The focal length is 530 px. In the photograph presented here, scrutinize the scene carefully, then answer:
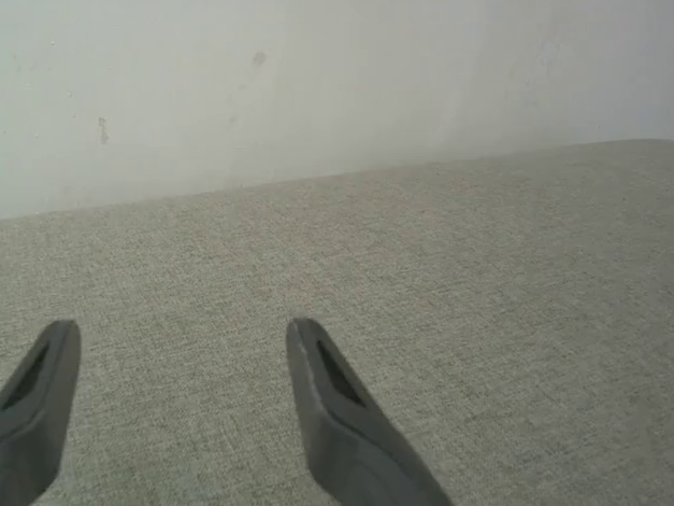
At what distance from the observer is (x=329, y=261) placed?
264 millimetres

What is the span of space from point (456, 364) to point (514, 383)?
20 millimetres

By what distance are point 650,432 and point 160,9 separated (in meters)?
0.358

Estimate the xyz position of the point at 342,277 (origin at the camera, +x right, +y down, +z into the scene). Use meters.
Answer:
(0.001, 0.012, 0.254)

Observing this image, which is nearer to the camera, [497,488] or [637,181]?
[497,488]

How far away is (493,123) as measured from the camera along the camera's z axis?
1.985 feet

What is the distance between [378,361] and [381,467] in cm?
13.6

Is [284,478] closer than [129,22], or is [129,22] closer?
[284,478]

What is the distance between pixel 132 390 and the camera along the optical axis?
17.1 cm

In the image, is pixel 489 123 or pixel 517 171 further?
pixel 489 123

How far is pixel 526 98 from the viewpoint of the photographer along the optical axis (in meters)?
0.606

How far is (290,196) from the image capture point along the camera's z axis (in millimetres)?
329

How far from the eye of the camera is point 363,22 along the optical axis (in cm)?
45.0

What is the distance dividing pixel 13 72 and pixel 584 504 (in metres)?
0.383

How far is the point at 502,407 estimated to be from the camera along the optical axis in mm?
199

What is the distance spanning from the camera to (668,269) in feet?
1.019

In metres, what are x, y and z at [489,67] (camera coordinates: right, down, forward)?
(0.140, -0.177, 0.553)

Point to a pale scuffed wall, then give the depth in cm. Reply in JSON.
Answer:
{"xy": [56, 46], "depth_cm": 33.0}
